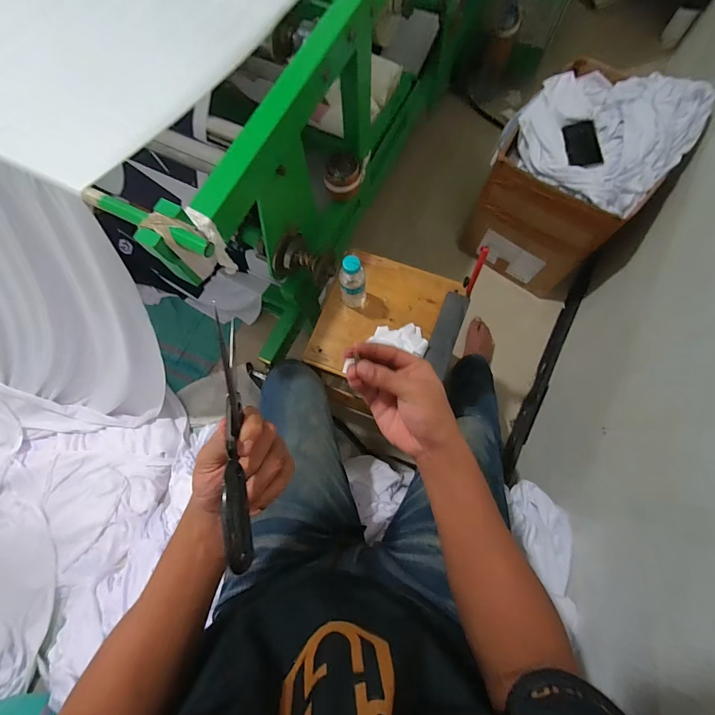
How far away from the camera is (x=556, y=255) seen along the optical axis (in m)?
1.142

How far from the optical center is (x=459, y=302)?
72.5 centimetres

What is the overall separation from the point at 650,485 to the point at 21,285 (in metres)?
1.241

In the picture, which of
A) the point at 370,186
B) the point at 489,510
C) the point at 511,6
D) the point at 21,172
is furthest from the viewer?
the point at 511,6

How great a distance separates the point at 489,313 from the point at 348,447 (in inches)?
28.88

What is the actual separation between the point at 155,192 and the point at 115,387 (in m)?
0.611

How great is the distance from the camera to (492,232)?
1209 millimetres

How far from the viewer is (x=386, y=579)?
1.560 feet

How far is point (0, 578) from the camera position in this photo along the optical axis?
3.516ft

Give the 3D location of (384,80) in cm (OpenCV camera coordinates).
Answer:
(6.5, -69.5, 90.9)

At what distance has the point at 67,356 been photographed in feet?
3.225

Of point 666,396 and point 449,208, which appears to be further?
point 449,208

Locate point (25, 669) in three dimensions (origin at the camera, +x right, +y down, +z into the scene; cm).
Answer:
(-93.7, 88.1, 99.7)

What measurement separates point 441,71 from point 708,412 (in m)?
1.178

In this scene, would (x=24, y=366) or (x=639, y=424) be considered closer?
(x=639, y=424)

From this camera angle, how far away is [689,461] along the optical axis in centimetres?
51.9

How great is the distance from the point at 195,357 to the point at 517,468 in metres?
1.093

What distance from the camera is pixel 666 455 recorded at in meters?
0.573

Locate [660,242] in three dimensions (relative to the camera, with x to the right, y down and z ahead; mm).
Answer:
(743, -282, 913)

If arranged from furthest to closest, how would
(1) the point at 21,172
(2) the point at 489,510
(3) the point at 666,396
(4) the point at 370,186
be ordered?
(4) the point at 370,186, (3) the point at 666,396, (1) the point at 21,172, (2) the point at 489,510

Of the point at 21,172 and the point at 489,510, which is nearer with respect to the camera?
the point at 489,510

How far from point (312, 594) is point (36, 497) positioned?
118.1 centimetres

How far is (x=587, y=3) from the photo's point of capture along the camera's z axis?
172.6 cm
